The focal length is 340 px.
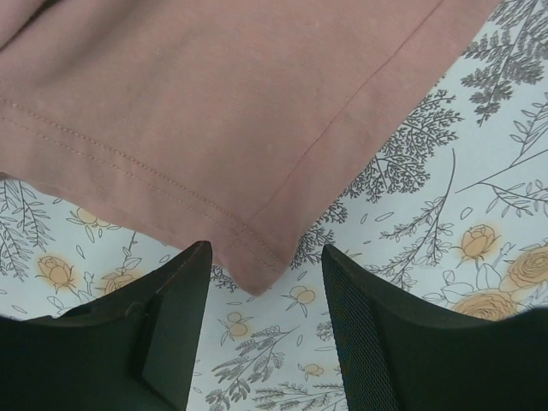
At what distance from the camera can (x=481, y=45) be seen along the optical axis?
12.2 cm

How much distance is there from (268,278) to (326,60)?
0.358 ft

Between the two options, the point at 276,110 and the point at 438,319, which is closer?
the point at 438,319

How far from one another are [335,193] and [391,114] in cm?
4.1

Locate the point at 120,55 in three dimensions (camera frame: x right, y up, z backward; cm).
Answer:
(-5.5, 5.8, -12.5)

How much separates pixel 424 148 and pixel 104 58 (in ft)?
0.436

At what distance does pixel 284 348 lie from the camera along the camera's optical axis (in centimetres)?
21.0

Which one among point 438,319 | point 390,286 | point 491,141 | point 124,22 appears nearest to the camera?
point 438,319

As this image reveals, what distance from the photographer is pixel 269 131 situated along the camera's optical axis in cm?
13.9

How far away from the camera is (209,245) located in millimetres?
152

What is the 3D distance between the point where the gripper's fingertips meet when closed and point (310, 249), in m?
0.031

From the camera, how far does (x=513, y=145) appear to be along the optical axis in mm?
141

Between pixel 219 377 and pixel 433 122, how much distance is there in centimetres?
20.1

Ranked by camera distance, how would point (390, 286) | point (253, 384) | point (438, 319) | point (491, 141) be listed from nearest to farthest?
1. point (438, 319)
2. point (390, 286)
3. point (491, 141)
4. point (253, 384)

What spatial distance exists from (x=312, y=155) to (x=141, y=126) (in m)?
0.072

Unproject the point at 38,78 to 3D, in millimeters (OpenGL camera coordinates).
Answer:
(-89, 51, -129)

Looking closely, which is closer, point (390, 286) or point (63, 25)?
point (390, 286)

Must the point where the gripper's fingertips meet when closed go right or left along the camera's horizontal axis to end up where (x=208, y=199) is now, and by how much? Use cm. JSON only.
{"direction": "left", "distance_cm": 2.6}

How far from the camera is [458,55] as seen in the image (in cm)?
12.4

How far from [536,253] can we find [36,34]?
244 millimetres

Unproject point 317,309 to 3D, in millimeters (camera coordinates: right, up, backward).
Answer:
(29, -58, -192)

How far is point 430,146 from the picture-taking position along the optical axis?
14.2 cm

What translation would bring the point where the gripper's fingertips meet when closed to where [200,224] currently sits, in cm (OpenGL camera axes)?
(-3.1, 1.0, -1.3)

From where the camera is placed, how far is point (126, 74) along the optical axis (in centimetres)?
12.8

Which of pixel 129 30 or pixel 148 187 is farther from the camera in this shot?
pixel 148 187

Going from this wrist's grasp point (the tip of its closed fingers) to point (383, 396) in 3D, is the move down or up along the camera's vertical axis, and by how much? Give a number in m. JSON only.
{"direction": "down", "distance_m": 0.022}

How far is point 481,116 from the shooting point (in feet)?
0.444
